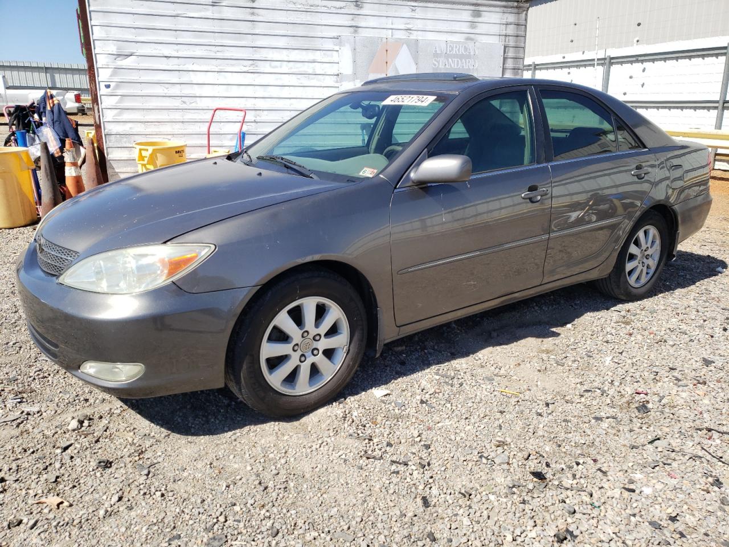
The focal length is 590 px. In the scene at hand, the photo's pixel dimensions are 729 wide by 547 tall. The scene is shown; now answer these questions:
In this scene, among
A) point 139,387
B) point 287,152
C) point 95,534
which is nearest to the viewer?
point 95,534

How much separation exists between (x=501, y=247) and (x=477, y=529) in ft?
5.87

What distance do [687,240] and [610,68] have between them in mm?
9634

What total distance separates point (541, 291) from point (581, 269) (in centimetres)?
40

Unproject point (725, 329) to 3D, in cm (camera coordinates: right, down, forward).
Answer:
(253, 39, 414)

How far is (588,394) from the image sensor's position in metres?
3.34

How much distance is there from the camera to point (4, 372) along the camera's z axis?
3477 millimetres

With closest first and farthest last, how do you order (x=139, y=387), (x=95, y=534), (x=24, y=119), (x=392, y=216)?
1. (x=95, y=534)
2. (x=139, y=387)
3. (x=392, y=216)
4. (x=24, y=119)

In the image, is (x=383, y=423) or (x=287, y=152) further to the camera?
(x=287, y=152)

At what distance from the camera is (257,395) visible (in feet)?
9.45

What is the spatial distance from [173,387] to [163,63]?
6.83 m

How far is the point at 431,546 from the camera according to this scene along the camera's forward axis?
2.23m

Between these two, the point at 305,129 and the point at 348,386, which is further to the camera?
the point at 305,129

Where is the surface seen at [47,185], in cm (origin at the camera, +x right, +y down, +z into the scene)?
(-394, -109, 736)

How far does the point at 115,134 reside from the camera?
27.2 feet

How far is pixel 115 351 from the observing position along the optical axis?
2.57 metres

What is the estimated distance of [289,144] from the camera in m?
3.95

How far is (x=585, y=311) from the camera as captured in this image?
4.52 m

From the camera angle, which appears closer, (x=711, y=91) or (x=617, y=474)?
(x=617, y=474)

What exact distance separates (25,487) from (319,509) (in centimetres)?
125

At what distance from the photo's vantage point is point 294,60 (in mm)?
8945

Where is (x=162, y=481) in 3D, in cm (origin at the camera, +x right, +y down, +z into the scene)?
(-87, 90, 256)

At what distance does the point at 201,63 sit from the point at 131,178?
5.40 meters
